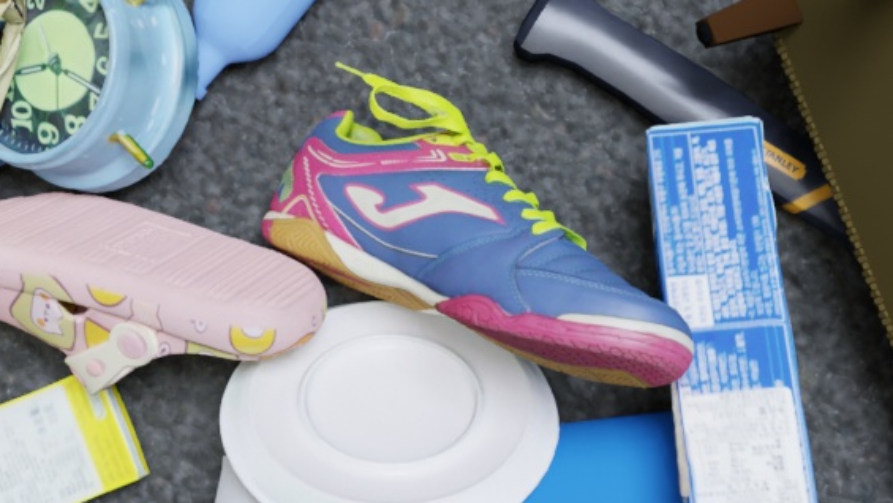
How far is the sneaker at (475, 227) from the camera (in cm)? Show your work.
Opposite edges: (295, 151), (693, 350)
Real size across the line of sight ~ 19.9 cm
Size in pixels = sqrt((693 - 295)**2 + (350 - 151)**2) = 445 px
Focal length ~ 1450 px
Depth = focal length * real size / size in pixels = 1450 * 19.9 / 445 = 64.8 cm
